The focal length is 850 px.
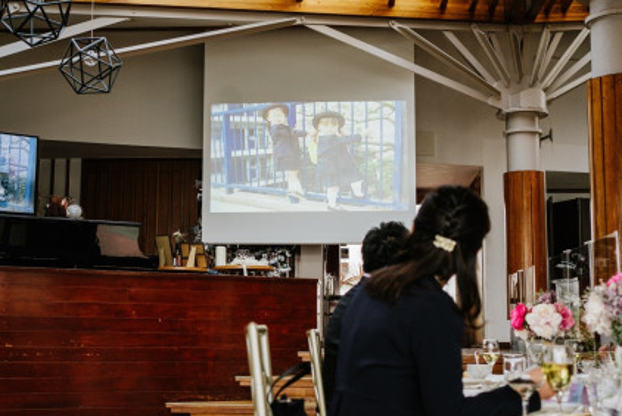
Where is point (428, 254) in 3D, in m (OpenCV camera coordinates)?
(0.27, 0.11, 1.99)

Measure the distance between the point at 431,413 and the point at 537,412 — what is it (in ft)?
1.76

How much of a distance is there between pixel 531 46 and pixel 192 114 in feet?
15.2

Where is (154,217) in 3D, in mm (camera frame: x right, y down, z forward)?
(-2144, 131, 11503)

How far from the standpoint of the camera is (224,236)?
9.73 meters

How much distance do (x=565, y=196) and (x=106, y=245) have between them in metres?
9.04

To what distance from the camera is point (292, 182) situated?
32.4 ft

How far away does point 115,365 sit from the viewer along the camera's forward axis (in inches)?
252

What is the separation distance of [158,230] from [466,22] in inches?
192

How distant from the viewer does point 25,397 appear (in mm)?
6064

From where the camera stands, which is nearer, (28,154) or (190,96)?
(28,154)

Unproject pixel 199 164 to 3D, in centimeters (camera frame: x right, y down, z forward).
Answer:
(-152, -60, 1157)

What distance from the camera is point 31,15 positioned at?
206 inches

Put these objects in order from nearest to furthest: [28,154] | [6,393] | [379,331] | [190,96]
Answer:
[379,331]
[6,393]
[28,154]
[190,96]

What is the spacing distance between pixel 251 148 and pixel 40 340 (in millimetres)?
4284

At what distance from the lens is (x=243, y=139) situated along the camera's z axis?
9.89m

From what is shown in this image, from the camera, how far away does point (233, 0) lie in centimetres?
889

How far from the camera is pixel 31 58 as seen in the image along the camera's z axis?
34.1 feet

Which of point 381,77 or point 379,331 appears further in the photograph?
point 381,77

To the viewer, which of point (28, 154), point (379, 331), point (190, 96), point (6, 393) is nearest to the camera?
point (379, 331)

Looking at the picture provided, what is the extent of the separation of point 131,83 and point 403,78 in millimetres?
3483

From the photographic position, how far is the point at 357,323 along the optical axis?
1.99 meters

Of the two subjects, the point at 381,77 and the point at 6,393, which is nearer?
the point at 6,393
